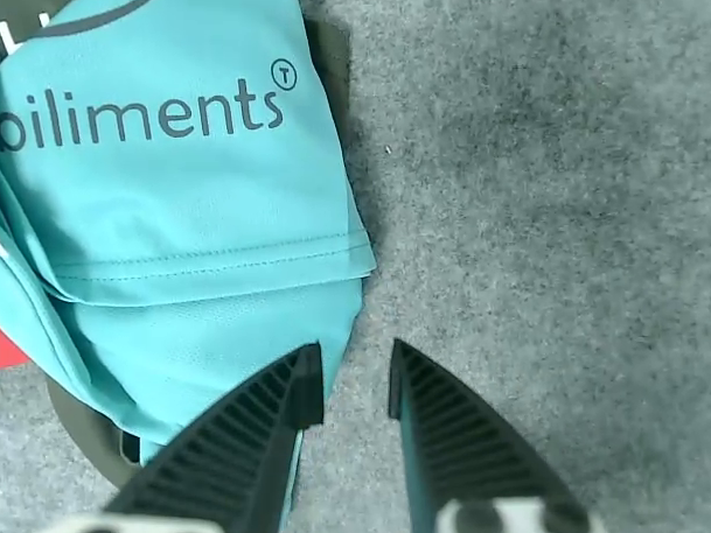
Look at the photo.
- the surface at [525, 392] → the surface at [670, 300] length (centimeters): 7.7
- distance from camera to the surface at [411, 245] (centimeters): 24.5
- sensor-to-surface at [587, 221] distance (centimeters): 23.8
- the surface at [138, 377] depth (from camera) (centimeters): 20.7
